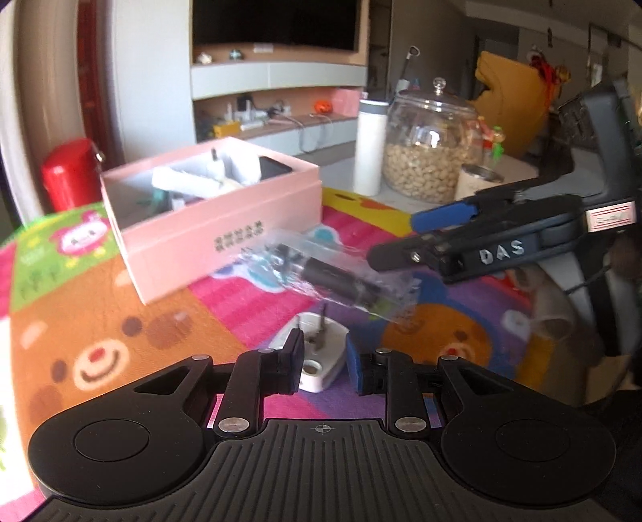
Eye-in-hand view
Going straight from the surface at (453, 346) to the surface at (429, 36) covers 4179 millimeters.
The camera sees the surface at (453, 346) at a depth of 193 millimeters.
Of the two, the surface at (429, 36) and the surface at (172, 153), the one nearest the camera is the surface at (172, 153).
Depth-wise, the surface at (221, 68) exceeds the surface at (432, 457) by 1373 millimeters.
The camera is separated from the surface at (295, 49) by 1850 millimeters.
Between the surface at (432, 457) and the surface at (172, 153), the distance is 416 millimeters.
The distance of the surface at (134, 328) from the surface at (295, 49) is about 2364 millimeters.
